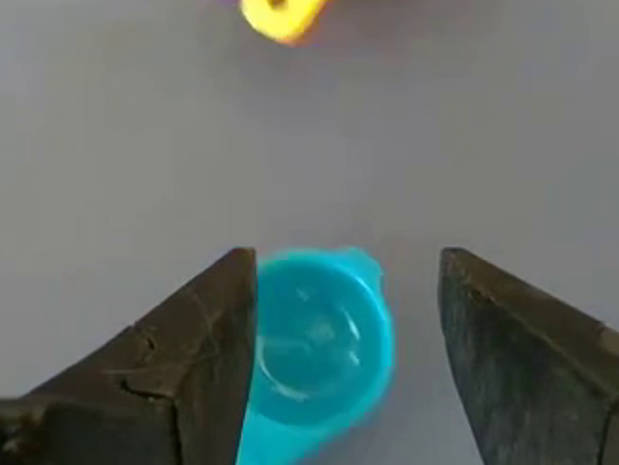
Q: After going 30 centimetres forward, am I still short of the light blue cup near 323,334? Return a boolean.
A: false
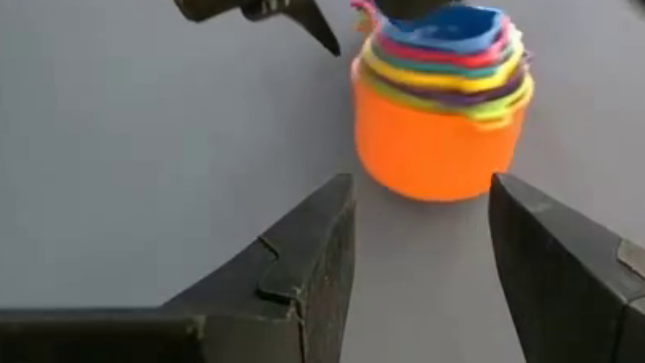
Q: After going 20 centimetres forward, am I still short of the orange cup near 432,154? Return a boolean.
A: false
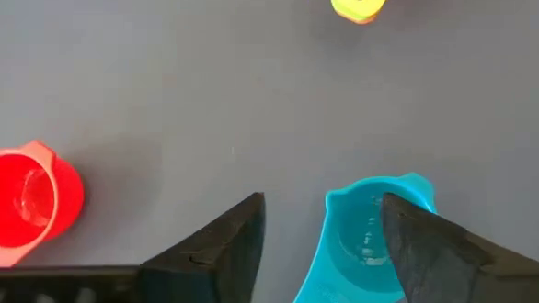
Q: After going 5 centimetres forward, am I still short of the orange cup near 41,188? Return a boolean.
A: true
